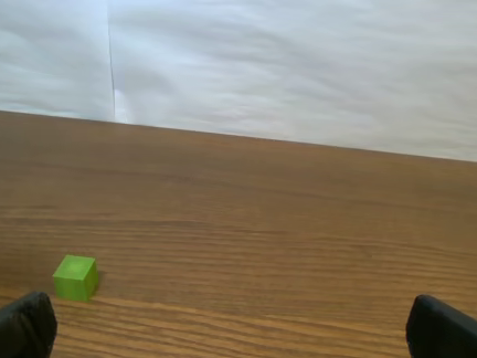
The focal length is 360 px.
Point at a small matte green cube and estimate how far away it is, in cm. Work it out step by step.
Position in the image: (74, 275)
Edge pixels: (53, 277), (97, 277)
Apparent size = 97 - 53 = 44 px
Real size: about 3.5 cm
Distance from the camera = focal length * real size / apparent size = 360 * 3.5 / 44 = 28.6 cm
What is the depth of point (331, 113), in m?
0.59
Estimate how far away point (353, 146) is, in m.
0.62
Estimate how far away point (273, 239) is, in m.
0.40
